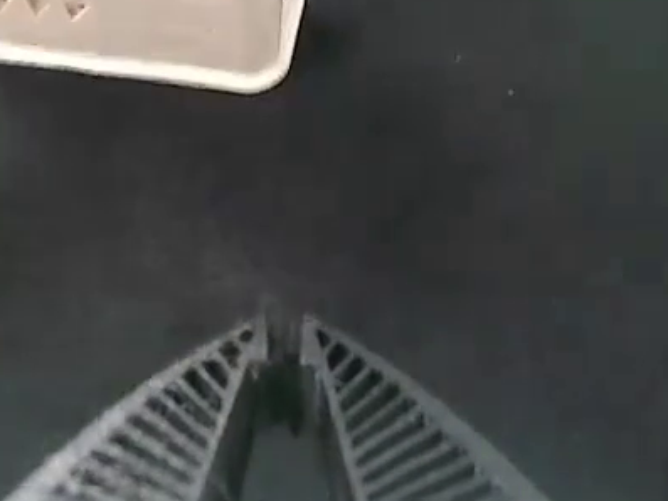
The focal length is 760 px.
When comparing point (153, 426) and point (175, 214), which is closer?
point (153, 426)

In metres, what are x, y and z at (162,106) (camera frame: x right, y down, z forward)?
(-0.069, -0.058, 0.303)

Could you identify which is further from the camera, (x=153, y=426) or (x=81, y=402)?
(x=81, y=402)

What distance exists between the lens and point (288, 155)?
29.4 cm

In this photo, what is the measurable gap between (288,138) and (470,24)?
95 mm

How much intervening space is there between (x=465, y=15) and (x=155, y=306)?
0.177 metres

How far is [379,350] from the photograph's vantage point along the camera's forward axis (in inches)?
10.30

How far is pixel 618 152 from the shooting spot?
0.964 ft

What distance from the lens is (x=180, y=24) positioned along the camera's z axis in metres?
0.287

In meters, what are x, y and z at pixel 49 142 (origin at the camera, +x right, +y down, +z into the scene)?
(-0.111, -0.042, 0.296)

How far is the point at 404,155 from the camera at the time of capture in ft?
0.963

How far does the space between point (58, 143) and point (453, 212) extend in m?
0.155

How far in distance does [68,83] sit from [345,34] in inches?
4.57

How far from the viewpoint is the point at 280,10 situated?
0.290 m

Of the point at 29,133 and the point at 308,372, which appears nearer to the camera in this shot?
the point at 308,372

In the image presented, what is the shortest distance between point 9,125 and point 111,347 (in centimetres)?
10.4

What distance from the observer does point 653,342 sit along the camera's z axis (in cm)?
26.3

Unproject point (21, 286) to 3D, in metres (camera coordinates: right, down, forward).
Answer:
(-0.110, 0.013, 0.271)

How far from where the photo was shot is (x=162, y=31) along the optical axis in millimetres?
293

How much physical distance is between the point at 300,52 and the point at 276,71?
0.048 ft

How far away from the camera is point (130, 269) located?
0.274m
